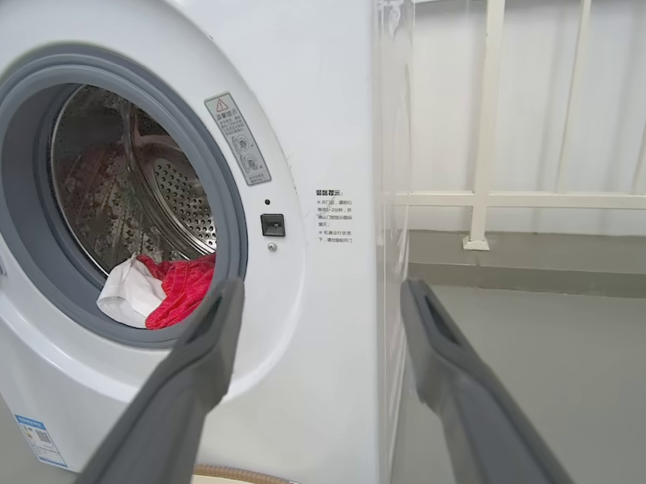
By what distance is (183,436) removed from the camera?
2.51 inches

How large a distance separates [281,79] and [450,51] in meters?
0.867

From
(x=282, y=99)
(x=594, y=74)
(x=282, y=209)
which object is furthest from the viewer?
(x=594, y=74)

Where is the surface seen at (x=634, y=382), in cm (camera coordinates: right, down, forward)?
(56.8, 25.6, 73.3)

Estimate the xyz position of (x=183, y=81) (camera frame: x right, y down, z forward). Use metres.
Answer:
(-0.117, -0.135, 0.323)

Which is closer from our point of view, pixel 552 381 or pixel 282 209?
pixel 282 209

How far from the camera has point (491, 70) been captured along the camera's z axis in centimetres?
90.1

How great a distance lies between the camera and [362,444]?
41.8cm

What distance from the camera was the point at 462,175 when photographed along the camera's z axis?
3.634 feet

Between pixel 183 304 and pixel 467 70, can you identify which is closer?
pixel 183 304

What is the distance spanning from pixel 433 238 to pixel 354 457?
86.3 centimetres

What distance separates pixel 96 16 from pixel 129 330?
1.119 feet

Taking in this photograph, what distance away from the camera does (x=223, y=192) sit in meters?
0.358

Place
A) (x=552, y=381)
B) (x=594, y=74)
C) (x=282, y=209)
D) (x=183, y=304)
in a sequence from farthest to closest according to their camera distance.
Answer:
(x=594, y=74), (x=552, y=381), (x=183, y=304), (x=282, y=209)

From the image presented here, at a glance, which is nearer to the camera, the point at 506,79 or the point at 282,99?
the point at 282,99

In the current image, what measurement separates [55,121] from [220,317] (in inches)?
19.61

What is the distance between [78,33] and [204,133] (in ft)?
0.461

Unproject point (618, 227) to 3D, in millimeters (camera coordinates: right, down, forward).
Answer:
(826, -42, 1116)

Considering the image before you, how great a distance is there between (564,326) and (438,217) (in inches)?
17.48

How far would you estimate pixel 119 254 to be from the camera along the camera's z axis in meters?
0.608

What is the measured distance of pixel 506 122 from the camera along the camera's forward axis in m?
1.057

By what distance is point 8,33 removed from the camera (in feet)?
1.125

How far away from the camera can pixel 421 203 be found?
3.572 ft
